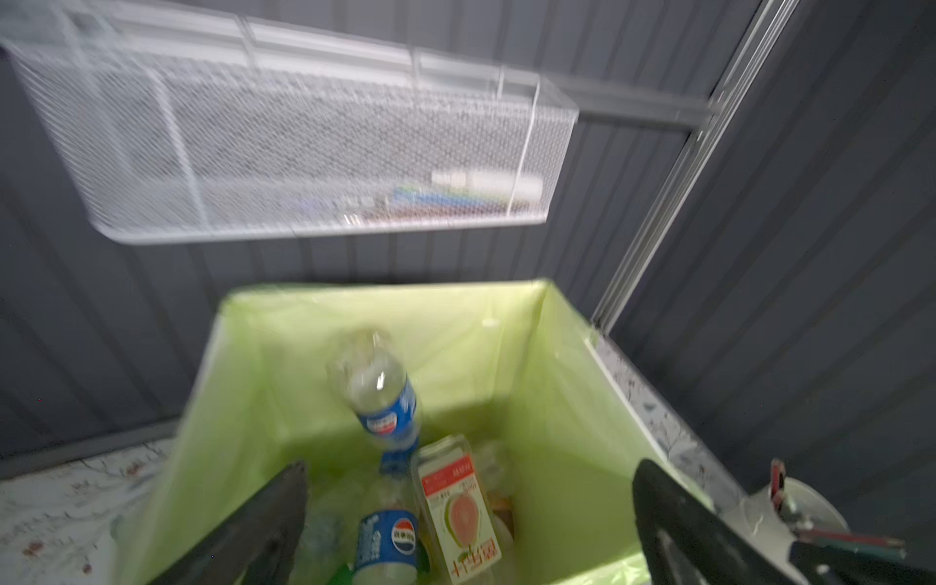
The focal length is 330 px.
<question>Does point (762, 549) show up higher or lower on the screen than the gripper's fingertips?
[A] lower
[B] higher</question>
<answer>A</answer>
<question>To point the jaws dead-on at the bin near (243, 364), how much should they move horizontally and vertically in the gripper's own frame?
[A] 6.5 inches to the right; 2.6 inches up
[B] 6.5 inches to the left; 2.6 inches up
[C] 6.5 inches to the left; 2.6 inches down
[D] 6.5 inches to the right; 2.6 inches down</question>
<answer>C</answer>
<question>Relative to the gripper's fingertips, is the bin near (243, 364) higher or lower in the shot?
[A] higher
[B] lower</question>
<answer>A</answer>
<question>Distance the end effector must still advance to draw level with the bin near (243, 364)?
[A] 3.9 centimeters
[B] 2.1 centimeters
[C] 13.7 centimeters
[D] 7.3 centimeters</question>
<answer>C</answer>
